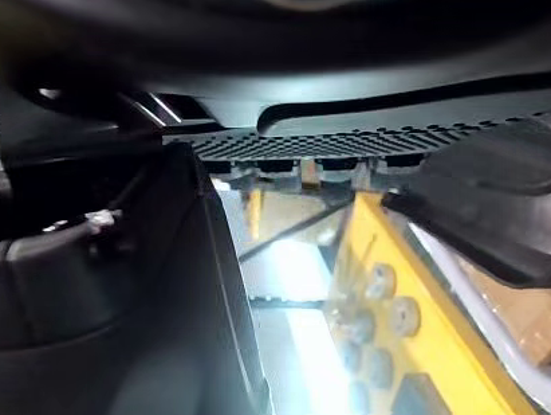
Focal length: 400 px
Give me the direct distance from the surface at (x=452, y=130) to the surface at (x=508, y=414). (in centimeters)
Roughly 69 cm.
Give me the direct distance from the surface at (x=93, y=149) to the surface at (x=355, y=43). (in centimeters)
Roughly 4 cm.
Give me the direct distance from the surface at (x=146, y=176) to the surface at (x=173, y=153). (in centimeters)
Roughly 1 cm.
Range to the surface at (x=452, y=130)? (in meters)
Roughly 0.08 m.
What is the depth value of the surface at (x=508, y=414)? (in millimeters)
Roughly 602 mm.
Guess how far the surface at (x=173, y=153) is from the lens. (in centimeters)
Roughly 7 cm.
